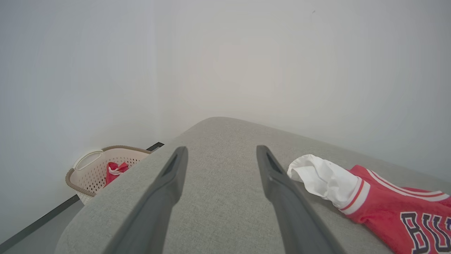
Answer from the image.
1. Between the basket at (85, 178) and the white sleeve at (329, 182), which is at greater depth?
basket
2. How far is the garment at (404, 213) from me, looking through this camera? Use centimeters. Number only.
23.2
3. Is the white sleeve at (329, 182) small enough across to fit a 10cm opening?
yes
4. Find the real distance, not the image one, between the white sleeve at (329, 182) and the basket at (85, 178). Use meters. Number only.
0.705
